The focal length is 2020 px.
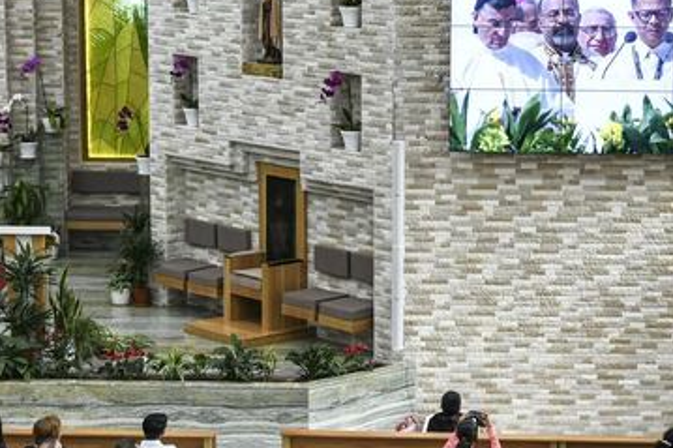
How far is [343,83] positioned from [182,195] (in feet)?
9.71

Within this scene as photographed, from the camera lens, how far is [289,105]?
18.4 metres

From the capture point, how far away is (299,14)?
18.2 m

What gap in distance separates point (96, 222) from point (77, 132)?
1150mm

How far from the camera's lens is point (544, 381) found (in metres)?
17.2

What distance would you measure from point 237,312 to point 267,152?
154cm

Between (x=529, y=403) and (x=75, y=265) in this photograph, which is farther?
(x=75, y=265)

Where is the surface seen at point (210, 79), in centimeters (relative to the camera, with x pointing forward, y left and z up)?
(1931, 119, 137)

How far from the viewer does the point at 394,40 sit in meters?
16.9

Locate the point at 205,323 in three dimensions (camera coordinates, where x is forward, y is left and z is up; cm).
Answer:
(1897, 123, -93)

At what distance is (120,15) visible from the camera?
73.7 feet

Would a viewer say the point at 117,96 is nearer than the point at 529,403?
No

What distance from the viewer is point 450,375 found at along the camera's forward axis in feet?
56.7

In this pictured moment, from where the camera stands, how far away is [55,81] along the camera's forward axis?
72.8ft

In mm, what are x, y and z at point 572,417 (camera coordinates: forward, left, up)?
(17223, -2025, -1655)

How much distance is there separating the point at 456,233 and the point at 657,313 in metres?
1.83

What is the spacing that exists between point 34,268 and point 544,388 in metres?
4.43

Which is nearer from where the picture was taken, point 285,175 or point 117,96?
point 285,175

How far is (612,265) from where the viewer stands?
1701 cm

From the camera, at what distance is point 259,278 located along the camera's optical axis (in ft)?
61.9

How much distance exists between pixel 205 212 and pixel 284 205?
1169mm
